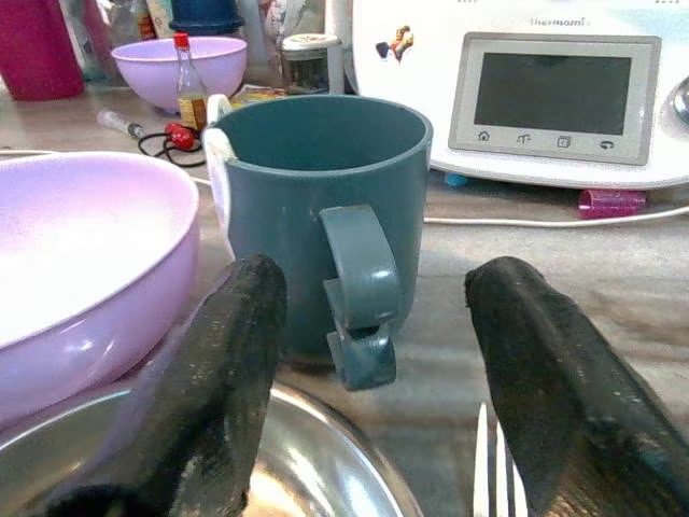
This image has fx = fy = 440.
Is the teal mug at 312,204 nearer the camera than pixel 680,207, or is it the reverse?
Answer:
teal mug at 312,204
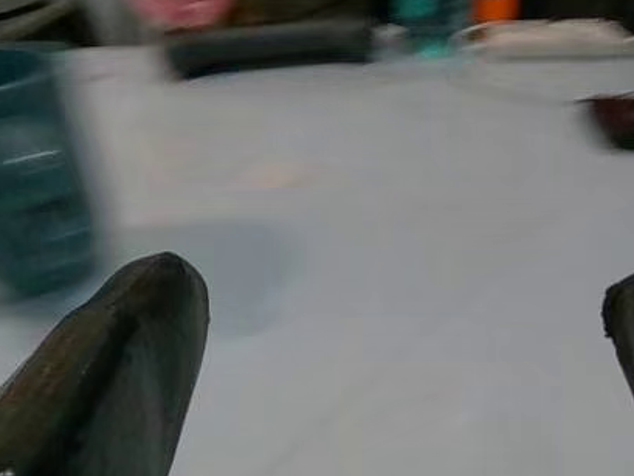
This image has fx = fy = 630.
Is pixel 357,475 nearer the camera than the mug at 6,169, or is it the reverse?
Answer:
pixel 357,475
